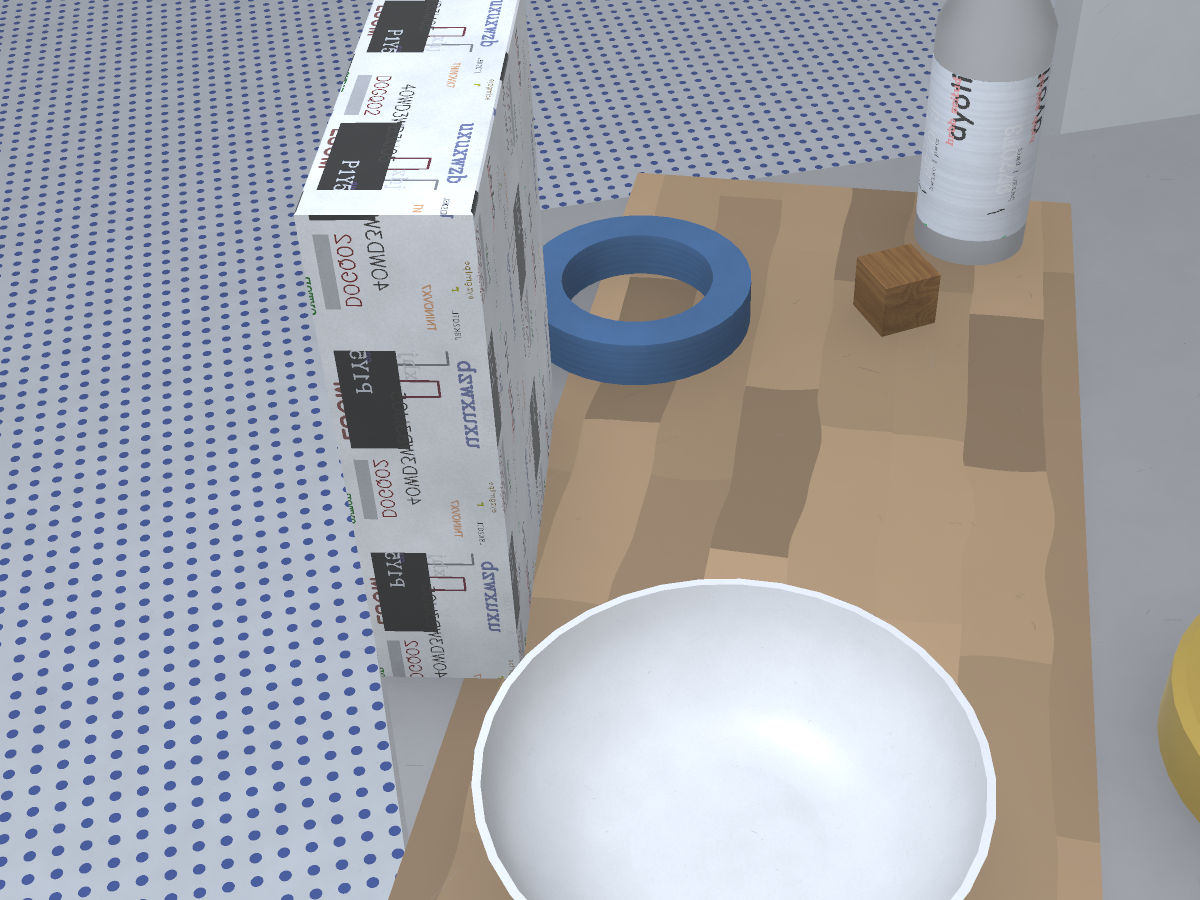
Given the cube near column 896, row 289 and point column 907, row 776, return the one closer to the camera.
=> point column 907, row 776
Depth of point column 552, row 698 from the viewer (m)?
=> 0.580 m
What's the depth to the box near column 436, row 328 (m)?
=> 0.517 m
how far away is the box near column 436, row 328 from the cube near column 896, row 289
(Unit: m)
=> 0.326 m
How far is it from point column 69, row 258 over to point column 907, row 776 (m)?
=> 2.119 m
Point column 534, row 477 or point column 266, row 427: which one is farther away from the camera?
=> point column 266, row 427
